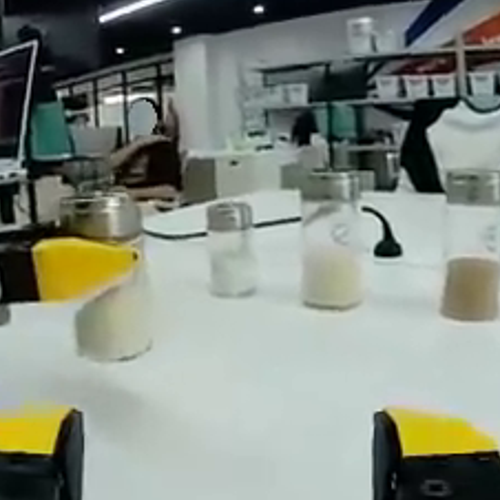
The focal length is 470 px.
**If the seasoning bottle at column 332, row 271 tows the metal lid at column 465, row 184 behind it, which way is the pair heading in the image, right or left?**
left

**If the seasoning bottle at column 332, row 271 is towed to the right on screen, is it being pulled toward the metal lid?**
yes

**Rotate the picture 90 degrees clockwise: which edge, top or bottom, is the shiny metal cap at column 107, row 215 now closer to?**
top

